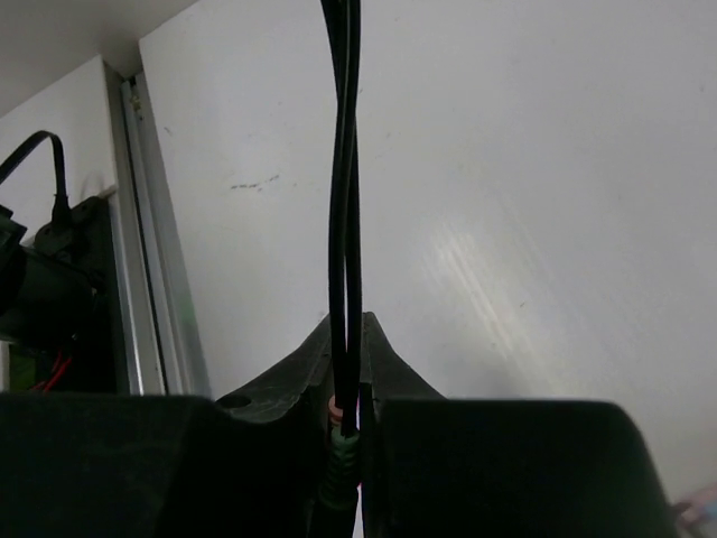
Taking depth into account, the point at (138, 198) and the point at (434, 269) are 0.270 meters apart.
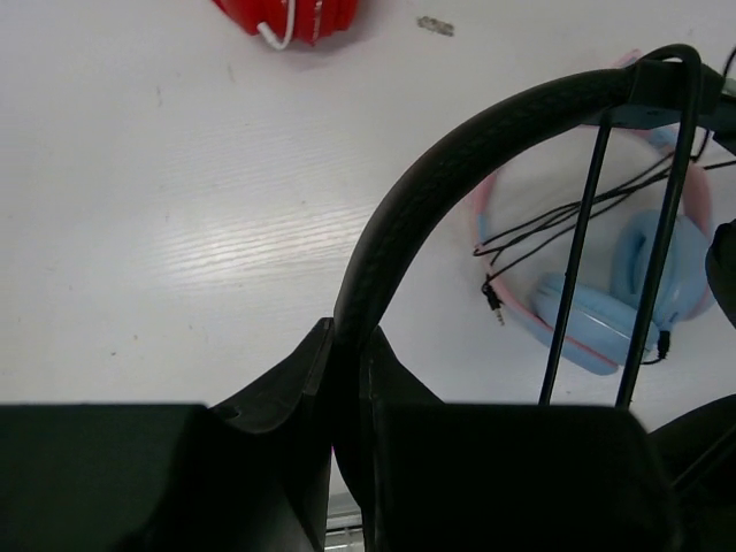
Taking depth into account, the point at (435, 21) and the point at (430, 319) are 0.246 meters apart.
